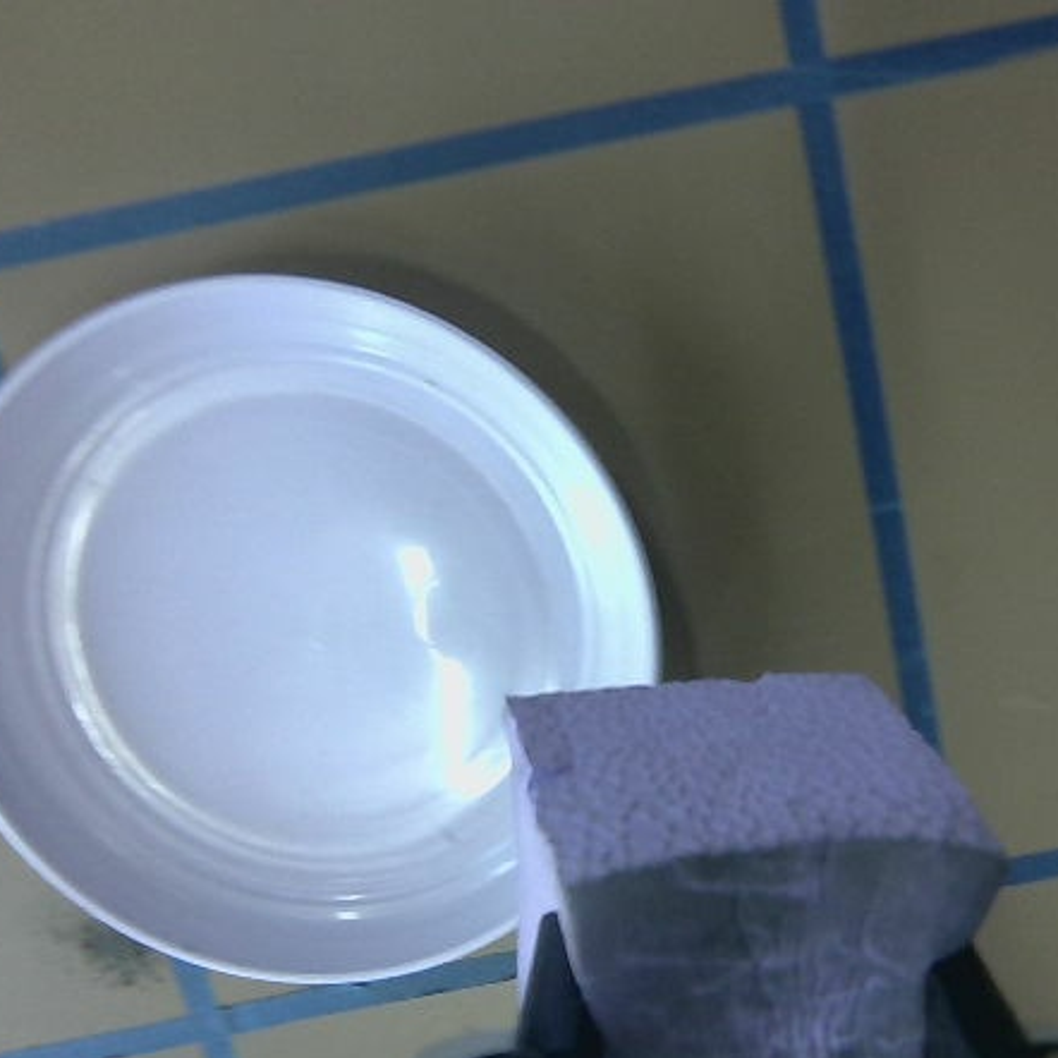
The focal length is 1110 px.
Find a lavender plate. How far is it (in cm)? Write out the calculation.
Location: (250, 621)
Endpoints: (79, 909), (491, 309)
Apparent size = √((491 - 79)² + (909 - 309)²) = 728 px
True size ≈ 20.6 cm
Distance from the camera = focal length · true size / apparent size = 1110 · 20.6 / 728 = 31.4 cm
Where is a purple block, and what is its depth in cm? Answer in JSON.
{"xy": [738, 862], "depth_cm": 13.8}
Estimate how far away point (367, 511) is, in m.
0.32
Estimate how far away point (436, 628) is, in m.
0.32
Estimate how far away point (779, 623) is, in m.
0.33
